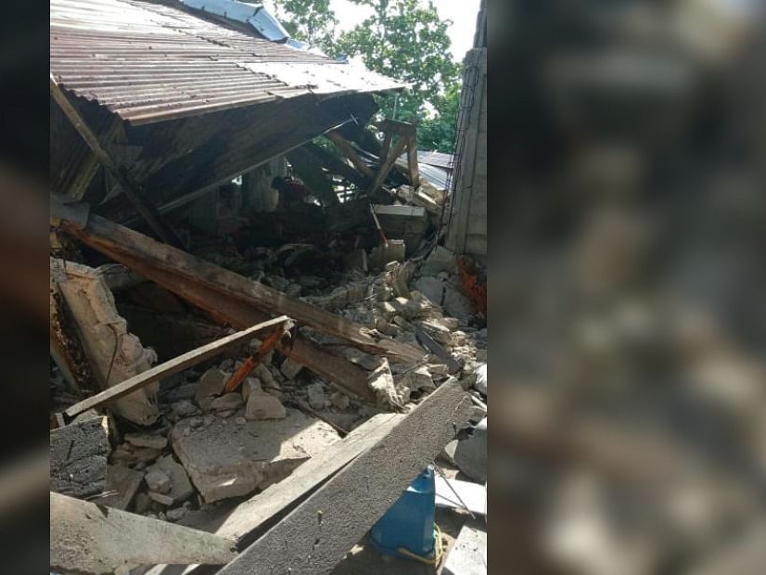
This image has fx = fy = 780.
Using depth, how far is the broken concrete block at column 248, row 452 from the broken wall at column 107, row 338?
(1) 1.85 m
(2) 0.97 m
2
